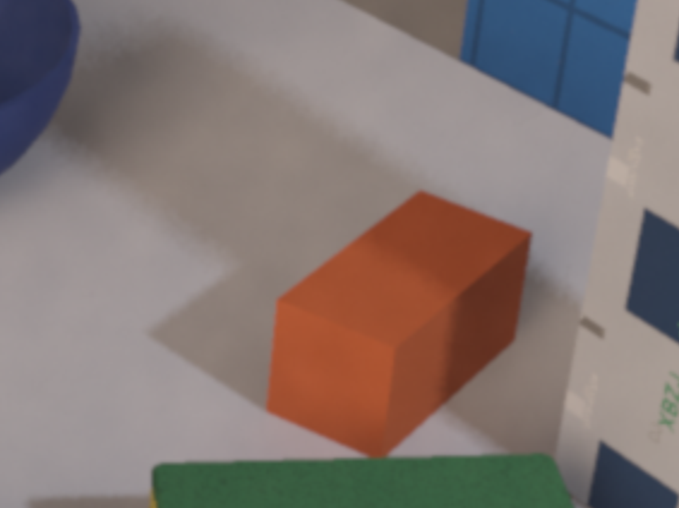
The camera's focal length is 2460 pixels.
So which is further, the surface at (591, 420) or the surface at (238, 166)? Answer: surface at (238, 166)
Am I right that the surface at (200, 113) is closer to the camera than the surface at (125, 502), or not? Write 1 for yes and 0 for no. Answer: 0
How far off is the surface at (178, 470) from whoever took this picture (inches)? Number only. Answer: 26.4
